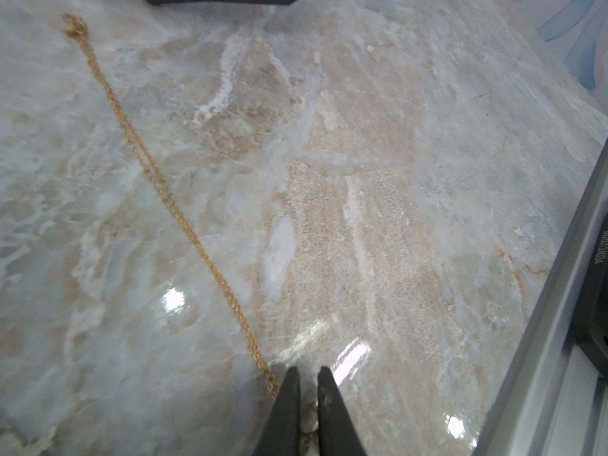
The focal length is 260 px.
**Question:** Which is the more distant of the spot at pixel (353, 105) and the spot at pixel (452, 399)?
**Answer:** My answer is the spot at pixel (353, 105).

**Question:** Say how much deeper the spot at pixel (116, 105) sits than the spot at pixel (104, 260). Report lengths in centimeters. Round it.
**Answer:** Something like 2 cm.

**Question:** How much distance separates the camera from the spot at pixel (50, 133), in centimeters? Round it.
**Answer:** About 10 cm from the camera.

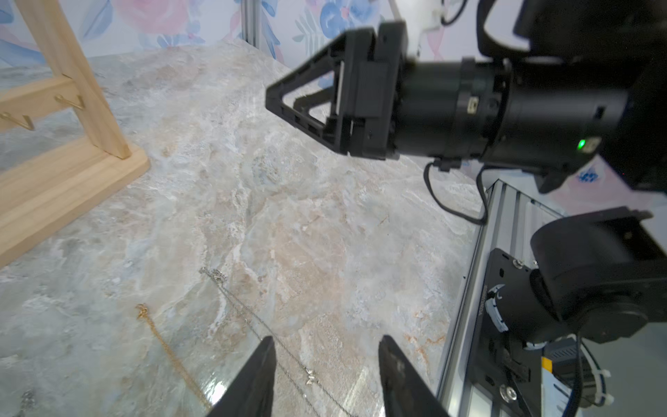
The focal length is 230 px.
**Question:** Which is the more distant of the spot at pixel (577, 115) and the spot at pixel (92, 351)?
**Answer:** My answer is the spot at pixel (92, 351).

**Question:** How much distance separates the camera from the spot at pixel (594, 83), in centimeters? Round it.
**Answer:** About 11 cm from the camera.

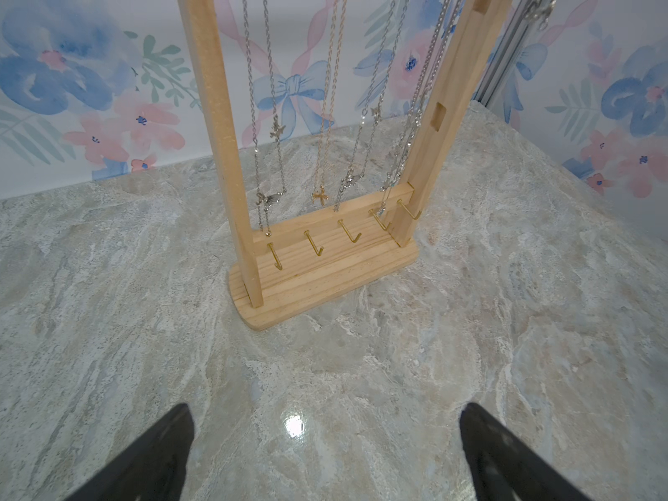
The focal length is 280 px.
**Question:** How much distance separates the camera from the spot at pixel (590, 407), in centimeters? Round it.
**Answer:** About 31 cm from the camera.

